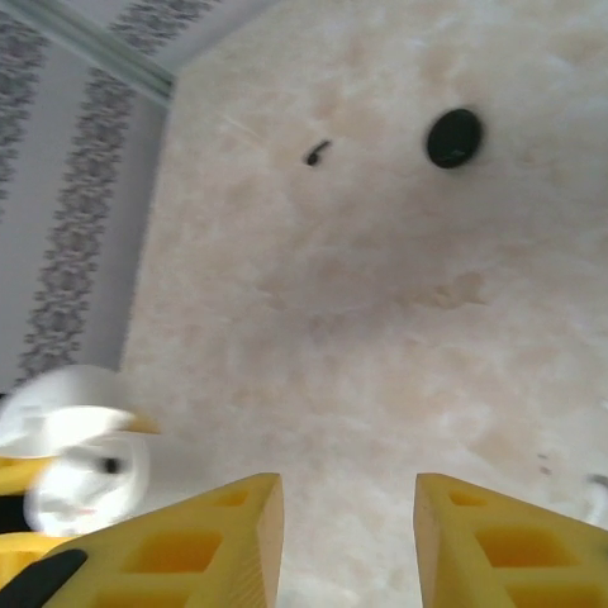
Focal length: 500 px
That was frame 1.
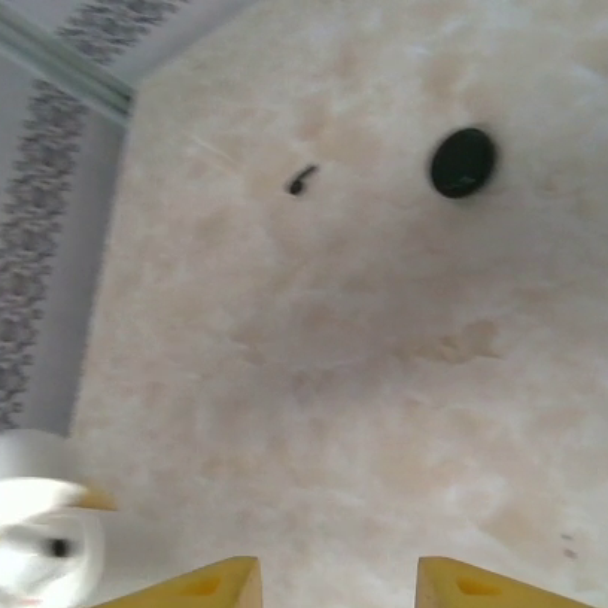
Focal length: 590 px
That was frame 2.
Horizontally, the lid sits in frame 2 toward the left.
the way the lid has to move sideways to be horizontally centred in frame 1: right.
